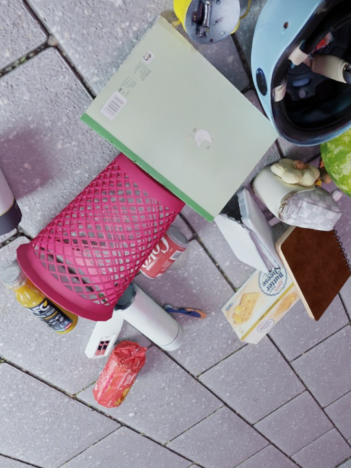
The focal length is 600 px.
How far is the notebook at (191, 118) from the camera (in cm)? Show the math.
Edges: (118, 67), (250, 173)
Real size across the line of sight: about 24.7 cm
Size in pixels = sqrt((250 - 118)^2 + (173 - 67)^2) = 169 px
Depth = focal length * real size / size in pixels = 600 * 24.7 / 169 = 87.7 cm
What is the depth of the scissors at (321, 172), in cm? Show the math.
Edges: (322, 158), (318, 186)
Real size across the line of sight: about 5.7 cm
Size in pixels = sqrt((322 - 318)^2 + (186 - 158)^2) = 28 px
Depth = focal length * real size / size in pixels = 600 * 5.7 / 28 = 122.1 cm
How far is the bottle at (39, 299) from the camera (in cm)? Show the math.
Edges: (3, 269), (71, 330)
Real size across the line of sight: about 16.2 cm
Size in pixels = sqrt((71 - 3)^2 + (330 - 269)^2) = 91 px
Depth = focal length * real size / size in pixels = 600 * 16.2 / 91 = 106.8 cm
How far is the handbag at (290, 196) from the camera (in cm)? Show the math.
Edges: (261, 170), (332, 230)
Real size across the line of sight: about 17.8 cm
Size in pixels = sqrt((332 - 261)^2 + (230 - 170)^2) = 93 px
Depth = focal length * real size / size in pixels = 600 * 17.8 / 93 = 114.8 cm
